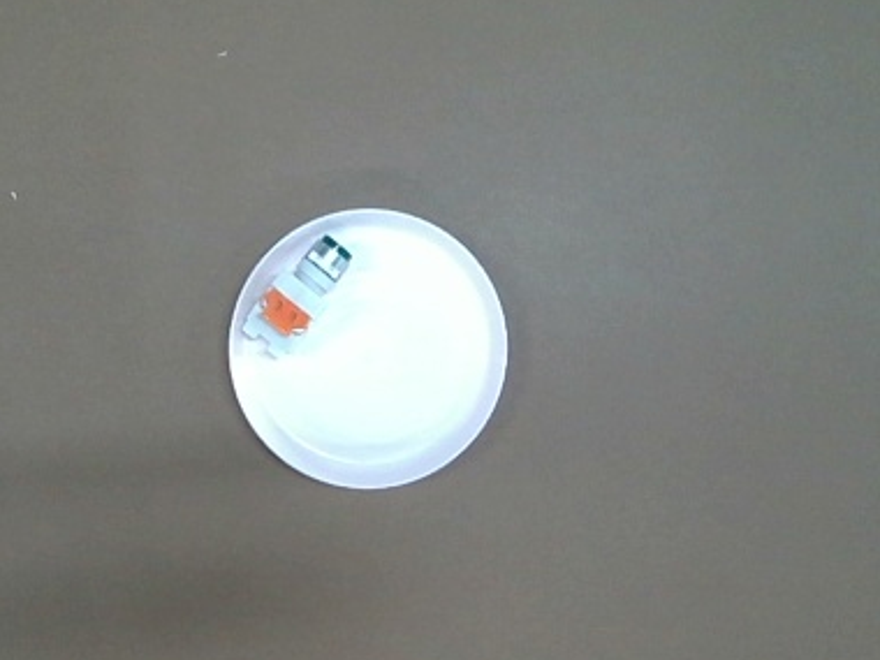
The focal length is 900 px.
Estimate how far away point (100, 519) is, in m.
0.626
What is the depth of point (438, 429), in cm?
61.1
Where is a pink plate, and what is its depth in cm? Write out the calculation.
Pixel: (399, 392)
Edge pixels: (268, 449), (466, 251)
Apparent size = sqrt((466 - 268)**2 + (449 - 251)**2) = 280 px
Physical size ~ 18.6 cm
Distance from the camera = focal length * physical size / apparent size = 900 * 18.6 / 280 = 59.8 cm
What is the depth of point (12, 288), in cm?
60.5
